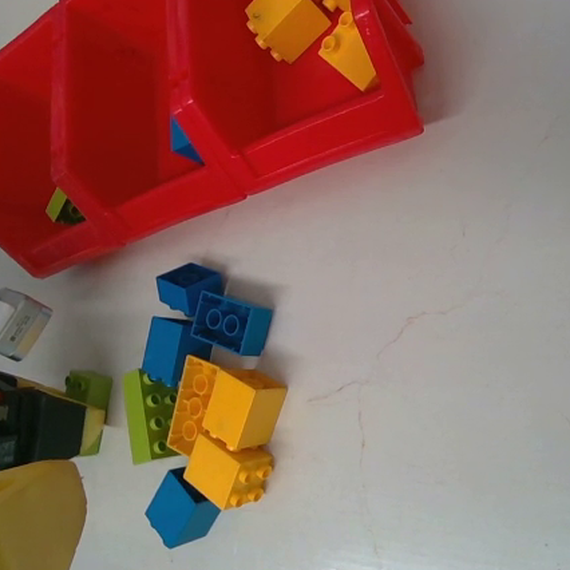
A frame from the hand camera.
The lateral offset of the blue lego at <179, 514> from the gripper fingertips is 10.1 cm left.
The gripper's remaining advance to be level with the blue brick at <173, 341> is 22.7 cm.
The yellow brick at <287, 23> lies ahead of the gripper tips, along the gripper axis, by 30.0 cm.
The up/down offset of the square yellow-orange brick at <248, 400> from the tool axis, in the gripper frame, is 11.8 cm down.
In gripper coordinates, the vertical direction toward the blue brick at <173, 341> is down.
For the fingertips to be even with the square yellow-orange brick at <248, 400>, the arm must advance 18.0 cm.
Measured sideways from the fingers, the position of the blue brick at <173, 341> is 11.1 cm left.
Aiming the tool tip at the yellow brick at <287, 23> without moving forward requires 3.5 cm left and 8.0 cm up.
